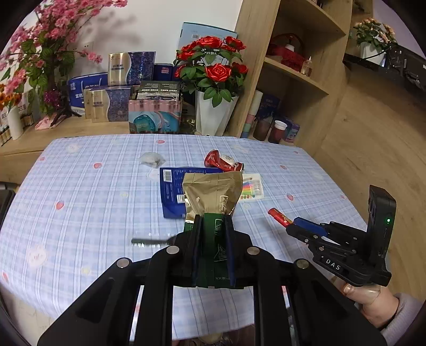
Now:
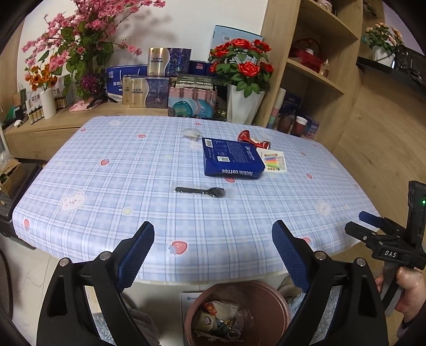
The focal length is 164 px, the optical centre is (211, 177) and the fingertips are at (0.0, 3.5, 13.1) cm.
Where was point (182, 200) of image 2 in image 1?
[139, 255]
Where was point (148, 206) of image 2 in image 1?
[104, 265]
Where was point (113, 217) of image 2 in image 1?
[74, 278]
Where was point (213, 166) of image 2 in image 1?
[171, 211]
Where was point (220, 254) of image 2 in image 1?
[186, 316]
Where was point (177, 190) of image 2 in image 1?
[134, 243]
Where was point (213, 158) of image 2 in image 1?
[171, 199]
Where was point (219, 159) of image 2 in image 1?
[178, 199]
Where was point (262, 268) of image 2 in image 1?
[234, 324]
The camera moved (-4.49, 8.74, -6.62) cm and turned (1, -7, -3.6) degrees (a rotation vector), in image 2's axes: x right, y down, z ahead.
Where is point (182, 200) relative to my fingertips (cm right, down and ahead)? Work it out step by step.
Same point in image 1: (139, 255)
Lens distortion: too large to triangulate
Depth ≈ 31.8 cm
Right of the camera ≈ -5.8 cm
Down from the camera ≈ 4.5 cm
From the fingertips = (right, down, depth) - fingertips = (-5.8, 4.5, 31.8) - (0.0, 3.5, 13.1) = (-5.8, 1.0, 18.7) cm
Would closing now pinch that exact spot? no
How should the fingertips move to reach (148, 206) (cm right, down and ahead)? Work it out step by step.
Same point in image 1: (104, 265)
Lens distortion: too large to triangulate
Depth ≈ 28.9 cm
Right of the camera ≈ -12.0 cm
Down from the camera ≈ 5.6 cm
From the fingertips = (right, down, depth) - fingertips = (-12.0, 5.6, 28.9) - (0.0, 3.5, 13.1) = (-12.0, 2.1, 15.8) cm
Would closing now pinch that exact spot? no
